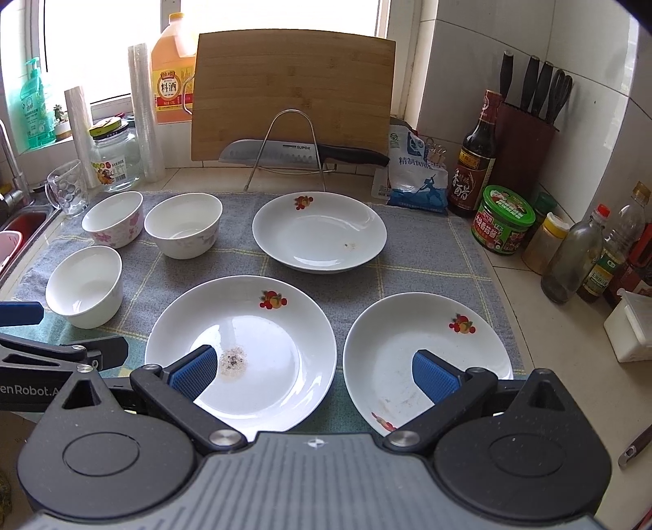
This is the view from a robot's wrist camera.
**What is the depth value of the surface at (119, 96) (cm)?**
56.9 cm

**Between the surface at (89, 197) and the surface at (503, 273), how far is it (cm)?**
78.4 cm

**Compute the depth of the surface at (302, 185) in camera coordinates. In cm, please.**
54.8 cm

